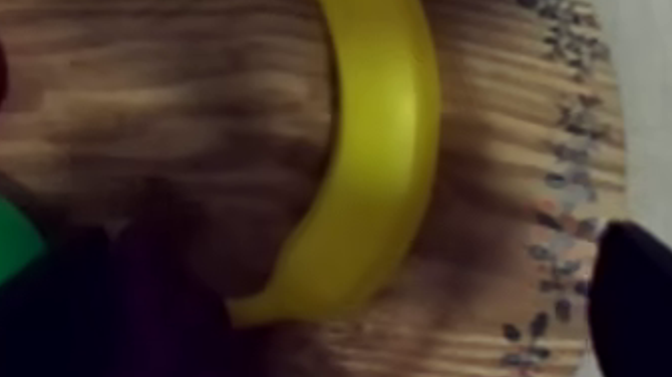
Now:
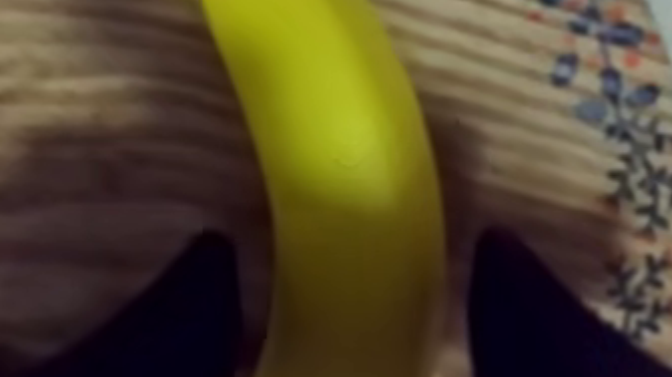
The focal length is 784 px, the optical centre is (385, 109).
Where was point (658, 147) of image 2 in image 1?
[576, 22]
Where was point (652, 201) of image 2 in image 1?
[578, 57]
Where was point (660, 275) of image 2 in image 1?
[592, 109]
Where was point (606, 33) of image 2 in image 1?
out of view
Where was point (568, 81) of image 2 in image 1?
out of view
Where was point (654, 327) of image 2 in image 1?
[596, 148]
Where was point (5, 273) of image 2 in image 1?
[165, 127]
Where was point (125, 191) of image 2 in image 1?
[246, 67]
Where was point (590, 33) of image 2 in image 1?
out of view
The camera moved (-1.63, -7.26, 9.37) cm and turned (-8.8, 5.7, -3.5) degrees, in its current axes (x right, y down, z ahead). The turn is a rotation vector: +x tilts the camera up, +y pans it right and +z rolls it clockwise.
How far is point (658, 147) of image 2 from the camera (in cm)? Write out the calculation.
Match in image 1: (576, 22)
Lens distortion: too large to triangulate
Depth: about 15.8 cm
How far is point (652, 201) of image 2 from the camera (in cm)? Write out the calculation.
Match in image 1: (578, 57)
Lens distortion: too large to triangulate
Depth: about 16.0 cm
